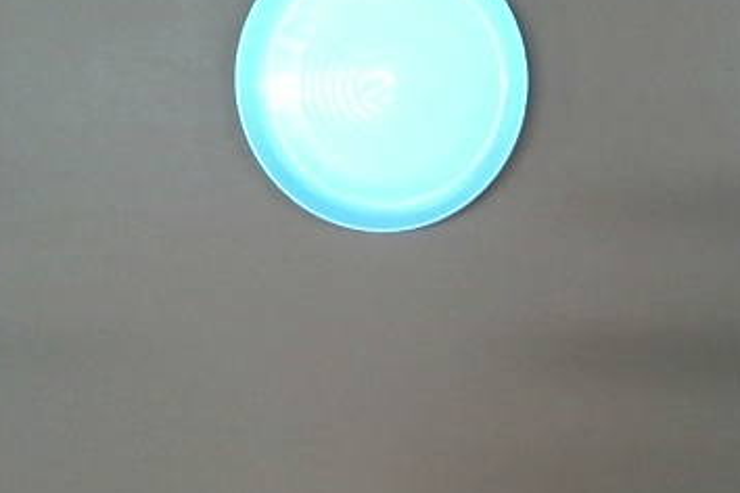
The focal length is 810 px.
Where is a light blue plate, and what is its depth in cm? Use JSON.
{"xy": [381, 65], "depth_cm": 51.9}
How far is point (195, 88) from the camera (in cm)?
53.1
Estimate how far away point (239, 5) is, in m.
0.52
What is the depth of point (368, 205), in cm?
53.7
